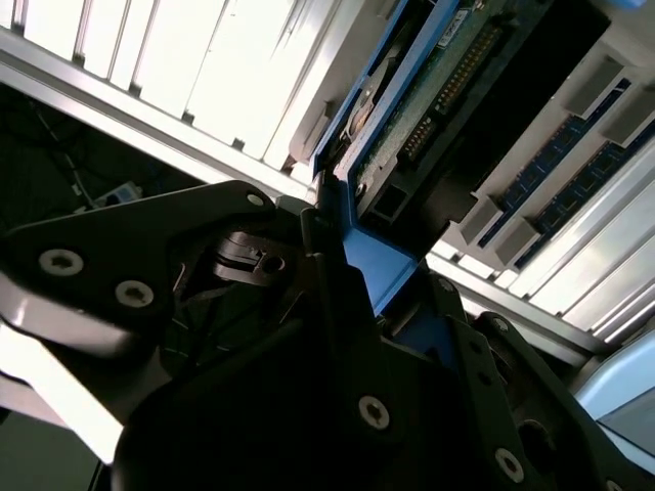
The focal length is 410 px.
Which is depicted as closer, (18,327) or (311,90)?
(18,327)

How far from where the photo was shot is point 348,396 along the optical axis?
65 millimetres

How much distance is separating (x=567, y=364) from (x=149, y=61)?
1.493 feet

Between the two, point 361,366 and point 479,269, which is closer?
point 361,366

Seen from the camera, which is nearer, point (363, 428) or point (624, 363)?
point (363, 428)

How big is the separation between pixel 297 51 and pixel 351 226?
0.19 m

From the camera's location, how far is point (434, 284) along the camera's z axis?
124 mm

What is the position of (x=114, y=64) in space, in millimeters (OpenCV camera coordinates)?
(-145, -122, 274)

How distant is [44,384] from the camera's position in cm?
6.7

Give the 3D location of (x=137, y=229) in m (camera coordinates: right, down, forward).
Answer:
(-0.038, -0.003, 0.081)

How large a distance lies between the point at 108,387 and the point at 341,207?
90mm

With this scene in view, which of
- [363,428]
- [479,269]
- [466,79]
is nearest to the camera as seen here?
[363,428]

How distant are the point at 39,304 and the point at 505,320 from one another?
0.395ft

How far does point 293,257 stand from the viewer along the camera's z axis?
0.11 m

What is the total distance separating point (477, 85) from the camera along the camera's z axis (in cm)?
10.4

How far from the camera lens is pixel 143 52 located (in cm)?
27.0

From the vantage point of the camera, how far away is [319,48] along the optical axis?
0.871ft

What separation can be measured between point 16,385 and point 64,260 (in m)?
0.03

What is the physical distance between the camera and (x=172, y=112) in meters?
0.29

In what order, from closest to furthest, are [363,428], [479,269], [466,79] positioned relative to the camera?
[363,428] → [466,79] → [479,269]

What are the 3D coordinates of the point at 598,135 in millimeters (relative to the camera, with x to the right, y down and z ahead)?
(188, -74, 276)

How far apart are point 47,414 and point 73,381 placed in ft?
0.07

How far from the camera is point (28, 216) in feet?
4.12
